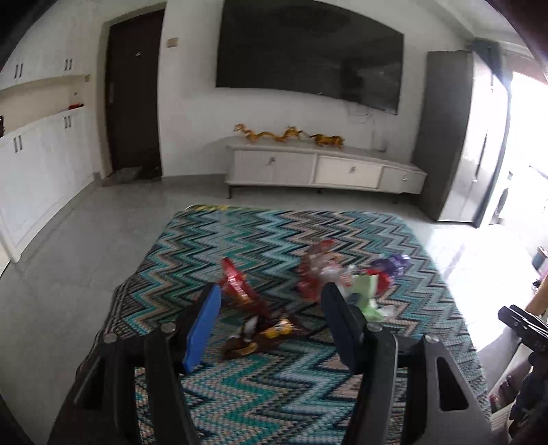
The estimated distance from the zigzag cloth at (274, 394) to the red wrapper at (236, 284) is 13.8cm.
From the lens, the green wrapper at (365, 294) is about 21.9cm away.
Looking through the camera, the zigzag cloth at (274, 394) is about 17.4cm away.
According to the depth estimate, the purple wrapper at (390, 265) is 30.2cm from the camera.
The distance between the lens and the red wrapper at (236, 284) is 24.7cm.
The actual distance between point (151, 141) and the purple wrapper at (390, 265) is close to 220.5cm.
